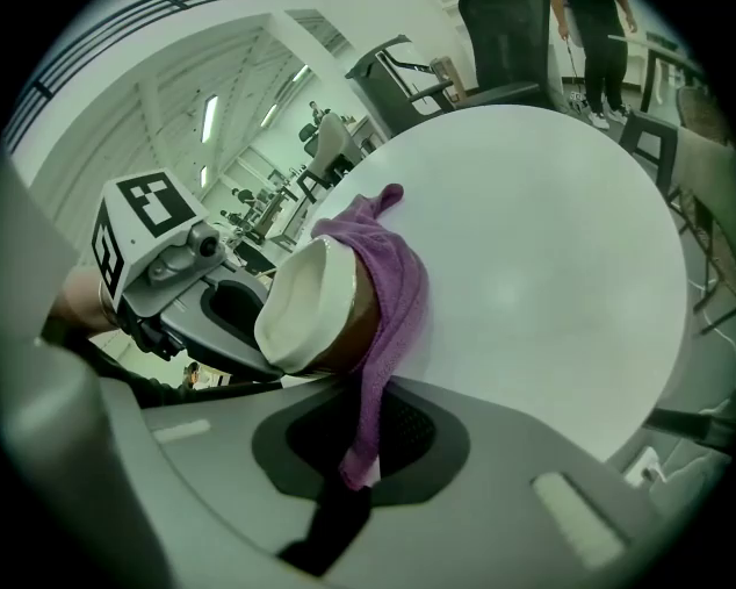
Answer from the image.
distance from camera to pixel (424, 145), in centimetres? About 23 centimetres.
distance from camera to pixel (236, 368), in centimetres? About 11 centimetres.
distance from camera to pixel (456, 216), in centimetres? About 15 centimetres.
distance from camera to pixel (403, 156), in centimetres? About 25 centimetres.
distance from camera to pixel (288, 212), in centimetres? About 138 centimetres.
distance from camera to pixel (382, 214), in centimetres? About 22 centimetres.
